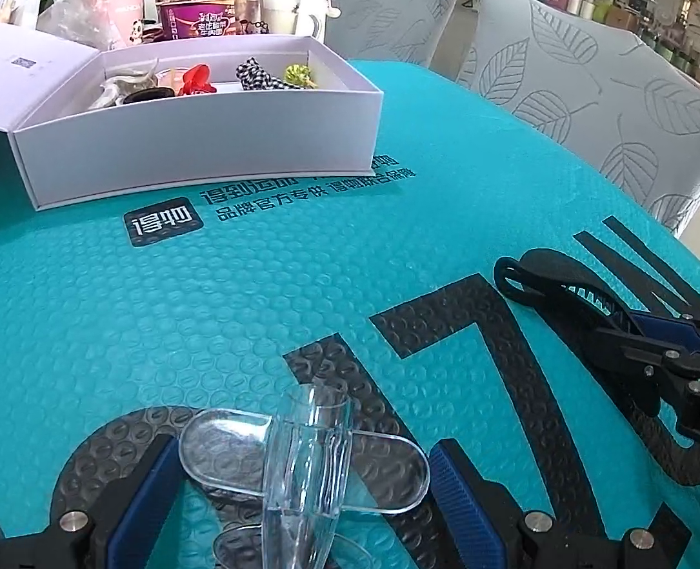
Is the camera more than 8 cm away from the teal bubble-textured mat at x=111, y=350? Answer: yep
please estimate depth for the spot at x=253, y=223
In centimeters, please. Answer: 19.7 cm
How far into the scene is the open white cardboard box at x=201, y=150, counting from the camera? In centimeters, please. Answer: 20.7 cm
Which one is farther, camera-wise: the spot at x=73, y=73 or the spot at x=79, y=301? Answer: the spot at x=73, y=73
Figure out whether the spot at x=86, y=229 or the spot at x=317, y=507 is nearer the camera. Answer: the spot at x=317, y=507
